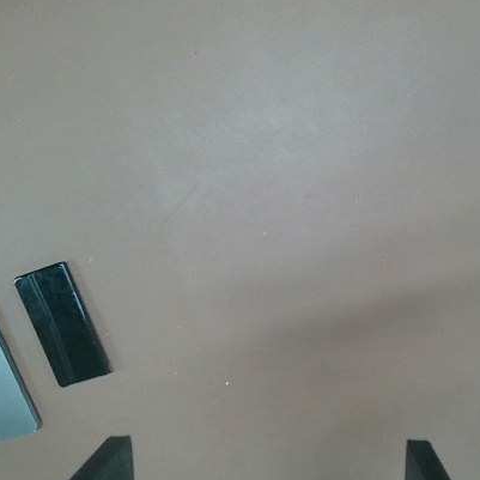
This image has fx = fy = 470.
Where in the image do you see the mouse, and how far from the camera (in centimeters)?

This photo doesn't show any mouse.

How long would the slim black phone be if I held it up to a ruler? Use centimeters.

16.0 cm.

